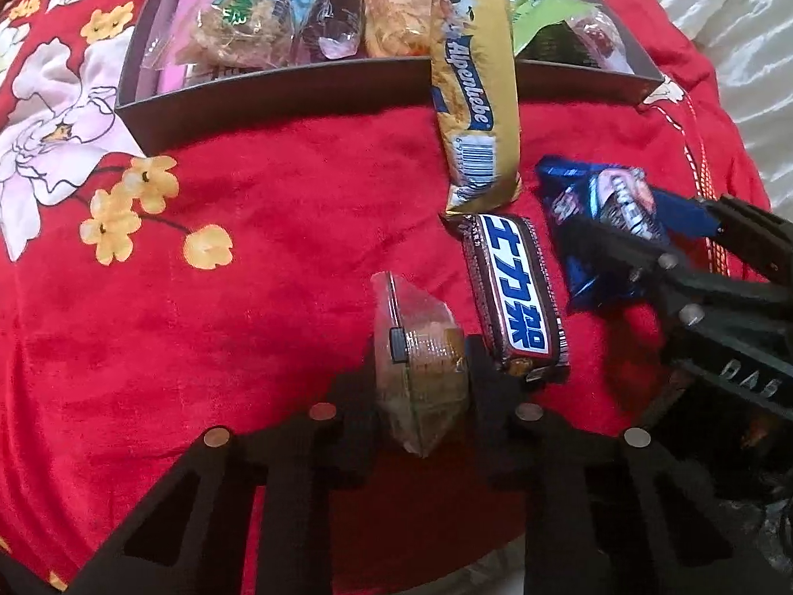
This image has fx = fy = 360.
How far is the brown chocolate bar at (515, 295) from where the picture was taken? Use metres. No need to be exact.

0.12 m.

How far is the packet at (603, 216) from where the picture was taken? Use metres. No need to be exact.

0.14 m.

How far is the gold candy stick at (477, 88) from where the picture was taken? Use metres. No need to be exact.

0.11 m.

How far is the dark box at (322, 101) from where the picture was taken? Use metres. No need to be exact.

0.12 m.

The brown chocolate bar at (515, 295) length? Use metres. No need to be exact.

0.07 m.

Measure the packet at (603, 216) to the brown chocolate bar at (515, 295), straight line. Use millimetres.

54 mm.

